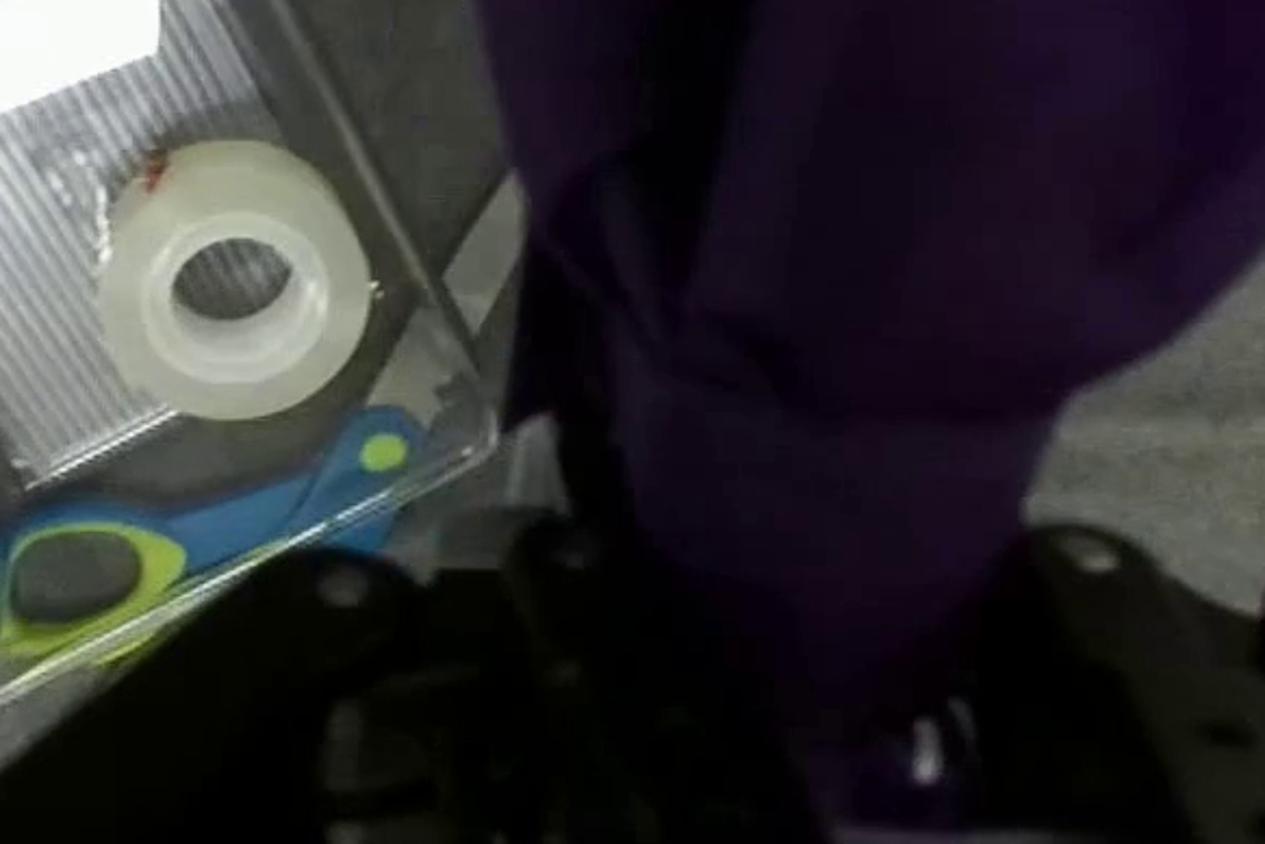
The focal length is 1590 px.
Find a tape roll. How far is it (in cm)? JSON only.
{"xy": [235, 367], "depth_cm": 31.5}
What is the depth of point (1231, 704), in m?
0.103
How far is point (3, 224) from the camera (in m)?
0.318
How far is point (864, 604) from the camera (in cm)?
13.1
